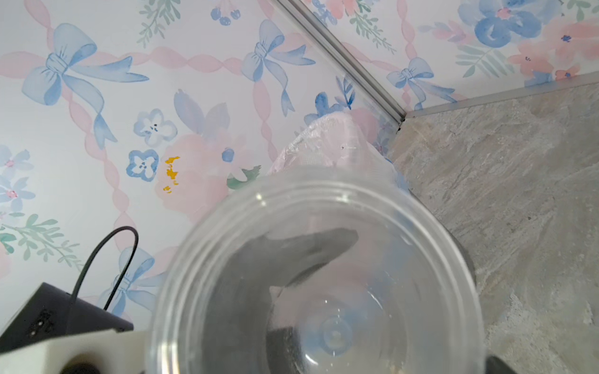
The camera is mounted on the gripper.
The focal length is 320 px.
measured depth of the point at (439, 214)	568 millimetres
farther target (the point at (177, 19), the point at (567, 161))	the point at (177, 19)
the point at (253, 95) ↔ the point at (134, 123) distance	249 millimetres
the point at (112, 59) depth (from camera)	646 millimetres
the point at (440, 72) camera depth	681 millimetres
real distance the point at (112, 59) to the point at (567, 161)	791 millimetres
